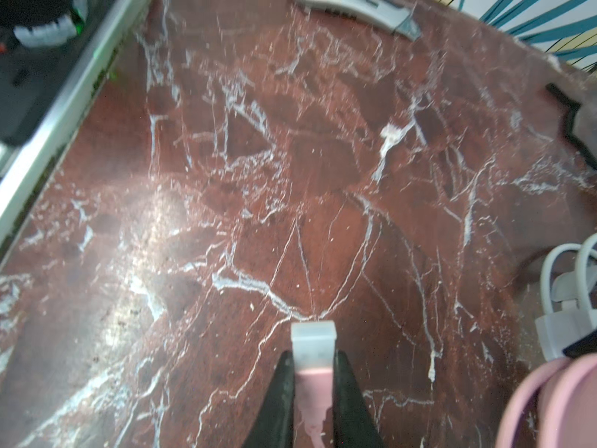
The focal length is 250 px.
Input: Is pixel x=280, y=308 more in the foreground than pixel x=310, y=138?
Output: yes
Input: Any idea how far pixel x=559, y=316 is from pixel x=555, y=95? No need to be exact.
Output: A straight line from pixel x=559, y=316 to pixel x=555, y=95 would be 12 in long.
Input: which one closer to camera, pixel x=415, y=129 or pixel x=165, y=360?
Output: Of the two, pixel x=415, y=129 and pixel x=165, y=360, the one nearest the camera is pixel x=165, y=360.
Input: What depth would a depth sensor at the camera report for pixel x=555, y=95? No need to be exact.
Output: In camera coordinates, pixel x=555, y=95 has a depth of 13 in.
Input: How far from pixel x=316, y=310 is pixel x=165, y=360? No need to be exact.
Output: The 3D distance between pixel x=165, y=360 and pixel x=316, y=310 comes to 4 in.
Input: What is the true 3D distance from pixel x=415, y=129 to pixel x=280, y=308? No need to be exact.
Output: The Euclidean distance from pixel x=415, y=129 to pixel x=280, y=308 measures 9 in.
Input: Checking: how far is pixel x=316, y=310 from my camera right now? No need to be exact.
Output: Relative to the camera, pixel x=316, y=310 sits at a depth of 8 in.
